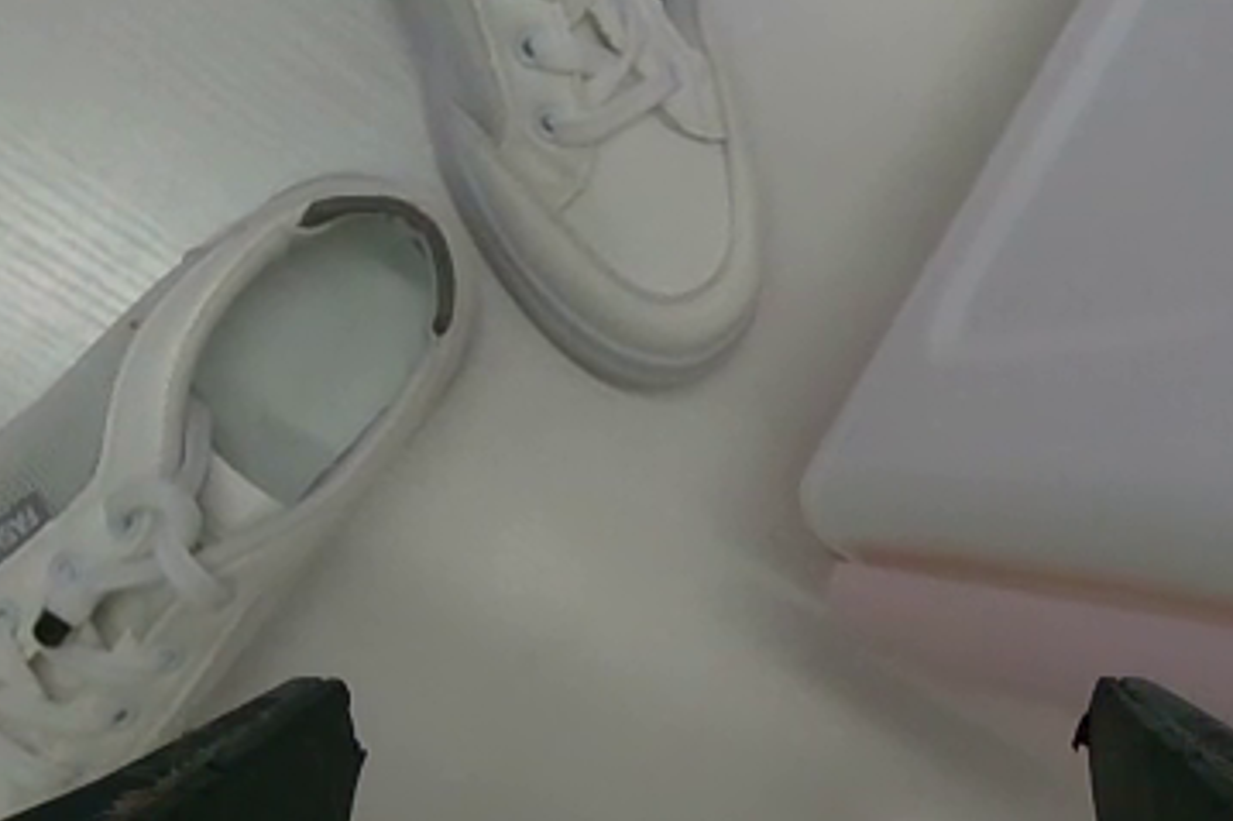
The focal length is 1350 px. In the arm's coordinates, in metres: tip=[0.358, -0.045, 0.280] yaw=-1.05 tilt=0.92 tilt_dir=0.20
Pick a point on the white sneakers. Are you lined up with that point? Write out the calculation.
White sneakers: at (578, 94)
Going straight down, the gripper lands at: (403, 588)
Gap right in the image ≈ 0.037 m
Gap up in the image ≈ 0.130 m
Image right, in the arm's axes = (cos(yaw), sin(yaw)) = (cos(-1.05), sin(-1.05)) = (0.498, -0.867)
Image up, in the arm's axes = (-sin(yaw), cos(yaw)) = (0.867, 0.498)
Move = gap right × image right + gap up × image up = 0.037 × (0.498, -0.867) + 0.130 × (0.867, 0.498) = (0.131, 0.033) m
Goal = tip + move = (0.358, -0.045) + (0.131, 0.033) = (0.489, -0.012) m
Distance to move = √(0.131² + 0.033²) = 0.135 m
Lined up (within 0.02 m)? 0.135 ≥ 0.02, so no
